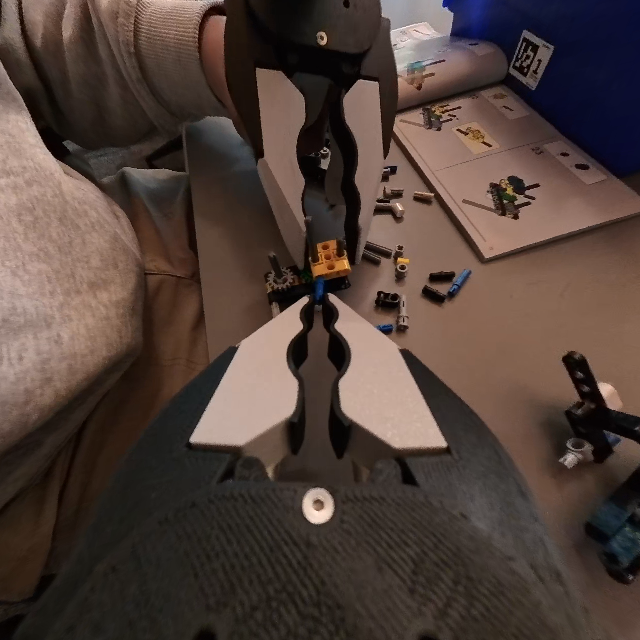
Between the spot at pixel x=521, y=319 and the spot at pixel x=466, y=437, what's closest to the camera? spot at pixel x=466, y=437
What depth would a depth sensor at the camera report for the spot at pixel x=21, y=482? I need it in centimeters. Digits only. 15.4
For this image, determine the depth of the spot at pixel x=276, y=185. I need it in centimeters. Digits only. 14.6
